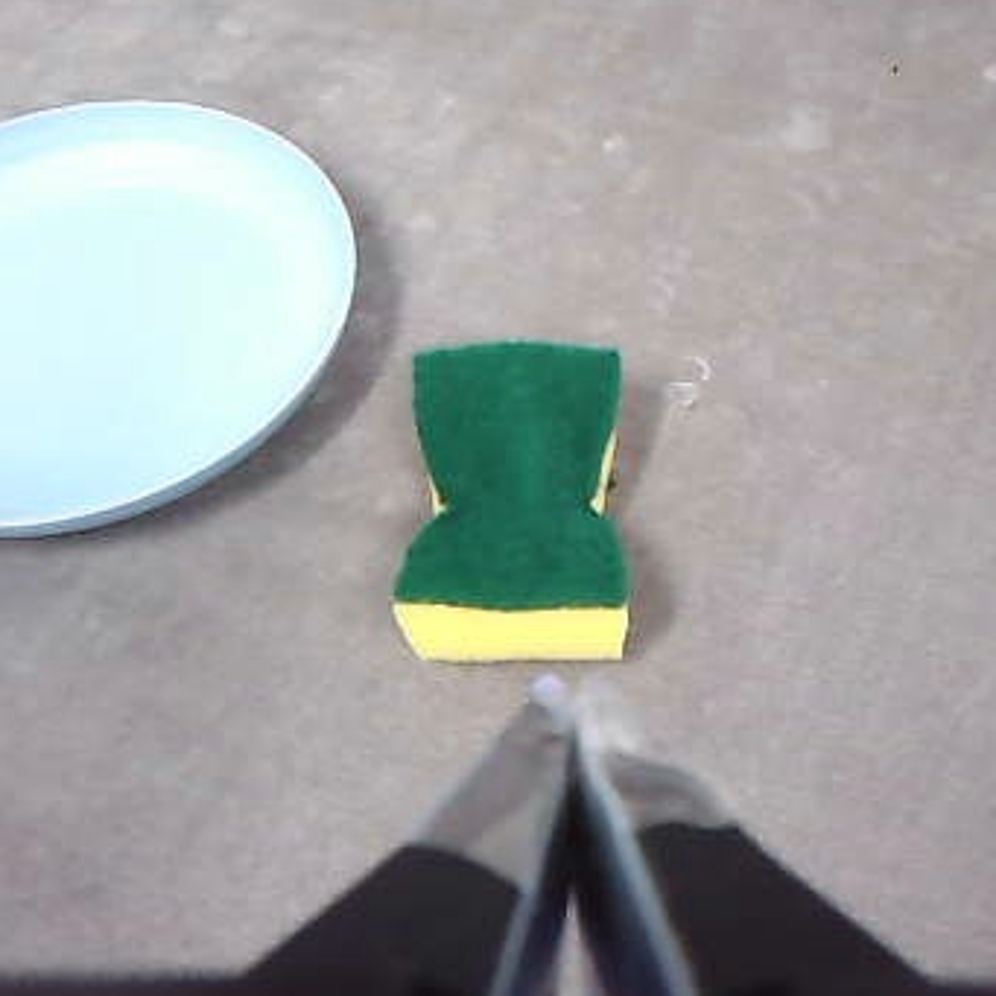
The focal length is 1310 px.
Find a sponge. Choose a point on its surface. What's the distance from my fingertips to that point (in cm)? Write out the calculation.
Where the fingertips would meet: at (574, 723), depth ≈ 13.4 cm
Sponge: at (515, 500), depth ≈ 38.7 cm
Forward = object depth - fingertip depth = 38.7 - 13.4 = 25.3 cm
Right of the fingertips ≈ -1.8 cm
Down from the fingertips ≈ -1.7 cm
Total distance = √(forward² + right² + down²) = √(25.3² + (-1.8)² + (-1.7)²) = 25.4 cm
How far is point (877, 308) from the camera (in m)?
0.472
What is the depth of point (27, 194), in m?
0.503
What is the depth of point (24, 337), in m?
0.465
